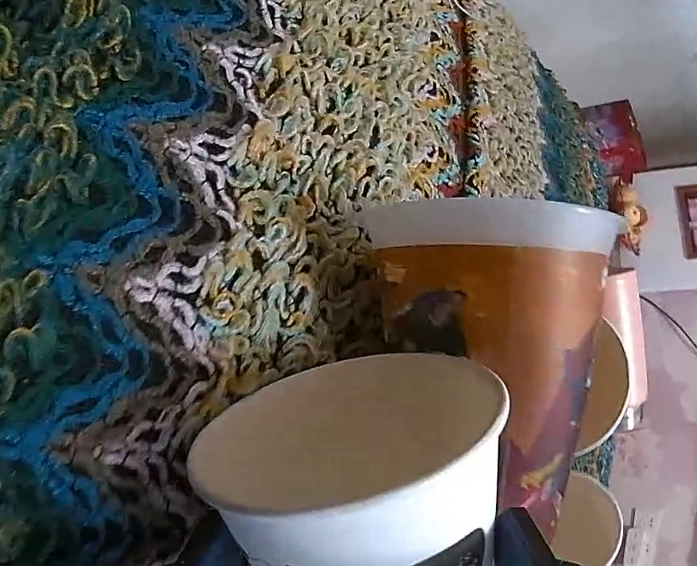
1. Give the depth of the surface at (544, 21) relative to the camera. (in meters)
2.108 meters.
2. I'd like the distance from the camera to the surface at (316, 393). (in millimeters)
123 millimeters.
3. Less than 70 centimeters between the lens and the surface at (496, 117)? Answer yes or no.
Yes.
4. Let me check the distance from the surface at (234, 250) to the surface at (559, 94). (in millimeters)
432 millimeters.
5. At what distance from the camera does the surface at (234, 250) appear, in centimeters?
13.4 centimeters.
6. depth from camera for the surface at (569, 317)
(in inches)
4.8 inches.
